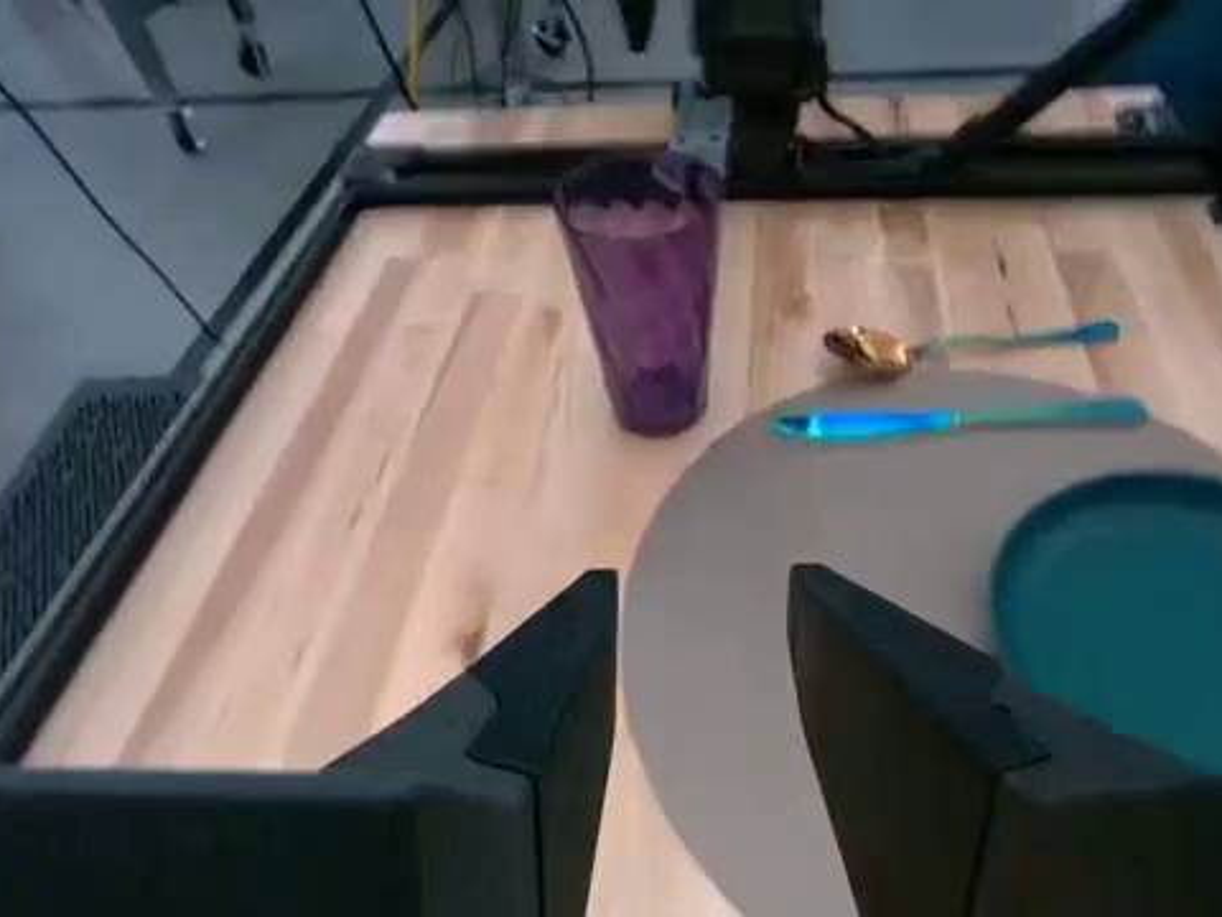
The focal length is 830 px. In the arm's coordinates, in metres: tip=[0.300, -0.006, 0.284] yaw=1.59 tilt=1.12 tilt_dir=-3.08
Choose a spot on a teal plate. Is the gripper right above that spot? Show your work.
Teal plate: at (1202, 615)
Where the gripper would land: below the image
Gap right in the image ≈ 0.253 m
Gap up in the image ≈ 0.168 m
Image right, in the arm's axes = (cos(yaw), sin(yaw)) = (cos(1.59), sin(1.59)) = (-0.019, 1.000)
Image up, in the arm's axes = (-sin(yaw), cos(yaw)) = (-1.000, -0.019)
Move = gap right · image right + gap up · image up = 0.253 · (-0.019, 1.000) + 0.168 · (-1.000, -0.019) = (-0.173, 0.250) m
Goal = tip + move = (0.300, -0.006) + (-0.173, 0.250) = (0.127, 0.244) m
Length of the move = √((-0.173)² + 0.250²) = 0.304 m
Lined up (within 0.02 m)? 0.304 ≥ 0.02, so no
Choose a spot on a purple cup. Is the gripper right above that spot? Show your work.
Purple cup: at (637, 205)
Where the gripper would land: below the image
Gap right in the image ≈ -0.018 m
Gap up in the image ≈ 0.368 m
Image right, in the arm's axes = (cos(yaw), sin(yaw)) = (cos(1.59), sin(1.59)) = (-0.019, 1.000)
Image up, in the arm's axes = (-sin(yaw), cos(yaw)) = (-1.000, -0.019)
Move = gap right · image right + gap up · image up = -0.018 · (-0.019, 1.000) + 0.368 · (-1.000, -0.019) = (-0.368, -0.025) m
Goal = tip + move = (0.300, -0.006) + (-0.368, -0.025) = (-0.068, -0.031) m
Length of the move = √((-0.368)² + (-0.025)²) = 0.369 m
Lined up (within 0.02 m)? 0.369 ≥ 0.02, so no
